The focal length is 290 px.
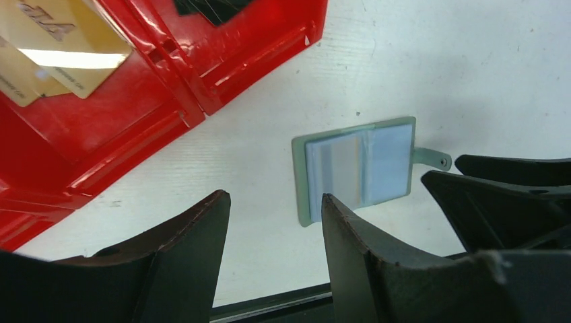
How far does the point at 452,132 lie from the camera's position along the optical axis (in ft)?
1.263

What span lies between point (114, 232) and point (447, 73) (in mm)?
406

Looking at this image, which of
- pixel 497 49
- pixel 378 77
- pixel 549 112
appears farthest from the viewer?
pixel 549 112

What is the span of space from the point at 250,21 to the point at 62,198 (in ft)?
0.653

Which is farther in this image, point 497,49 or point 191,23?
point 497,49

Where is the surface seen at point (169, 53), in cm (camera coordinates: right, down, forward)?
(-6.7, -6.5, 16.9)

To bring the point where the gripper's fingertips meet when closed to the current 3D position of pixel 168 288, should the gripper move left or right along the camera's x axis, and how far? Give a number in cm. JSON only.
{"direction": "left", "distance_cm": 2.5}

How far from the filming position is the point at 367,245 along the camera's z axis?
8.0 cm

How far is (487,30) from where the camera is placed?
35.5 cm

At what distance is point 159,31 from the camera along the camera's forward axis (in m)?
0.163

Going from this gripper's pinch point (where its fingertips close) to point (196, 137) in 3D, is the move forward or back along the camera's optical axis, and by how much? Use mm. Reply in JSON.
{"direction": "forward", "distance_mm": 119}

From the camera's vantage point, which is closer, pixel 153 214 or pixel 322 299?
pixel 153 214

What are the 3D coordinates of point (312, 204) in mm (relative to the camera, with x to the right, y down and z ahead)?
(32, 45, 336)

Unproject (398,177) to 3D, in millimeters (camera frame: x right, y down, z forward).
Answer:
(144, 15, 365)

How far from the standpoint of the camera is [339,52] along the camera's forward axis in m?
0.294

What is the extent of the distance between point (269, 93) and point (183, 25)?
9.3 centimetres

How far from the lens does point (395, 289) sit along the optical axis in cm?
5.0

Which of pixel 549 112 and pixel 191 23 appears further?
pixel 549 112

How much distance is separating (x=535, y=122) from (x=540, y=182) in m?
0.271

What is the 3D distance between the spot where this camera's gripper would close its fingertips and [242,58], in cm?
12.9

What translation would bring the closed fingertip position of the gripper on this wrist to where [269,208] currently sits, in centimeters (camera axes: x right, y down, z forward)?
(-1.1, 3.0, 16.9)

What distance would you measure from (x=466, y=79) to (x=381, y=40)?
14.4 centimetres

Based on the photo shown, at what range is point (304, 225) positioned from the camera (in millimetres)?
342

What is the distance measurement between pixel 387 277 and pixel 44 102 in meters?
0.265

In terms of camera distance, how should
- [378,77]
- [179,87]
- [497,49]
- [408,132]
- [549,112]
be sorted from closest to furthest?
[179,87] < [378,77] < [408,132] < [497,49] < [549,112]

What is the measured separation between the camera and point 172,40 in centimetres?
16.7

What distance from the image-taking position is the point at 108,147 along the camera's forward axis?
0.223 metres
